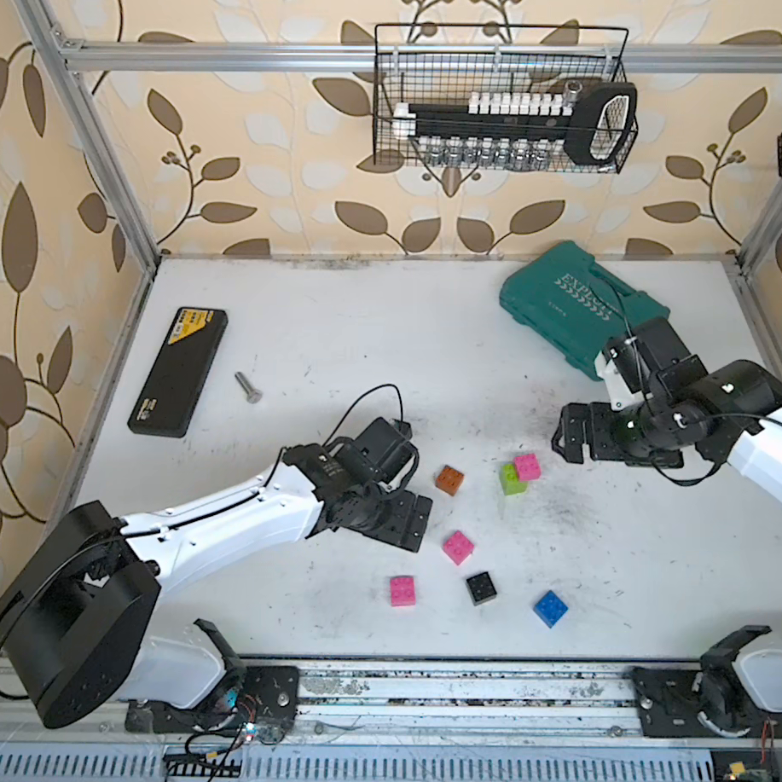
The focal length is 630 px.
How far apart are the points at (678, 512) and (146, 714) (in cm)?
75.5
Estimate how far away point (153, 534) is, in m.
0.47
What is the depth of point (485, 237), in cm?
122.9
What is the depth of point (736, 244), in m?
1.25
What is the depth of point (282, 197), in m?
1.16
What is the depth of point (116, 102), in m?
1.01
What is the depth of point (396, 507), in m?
0.77
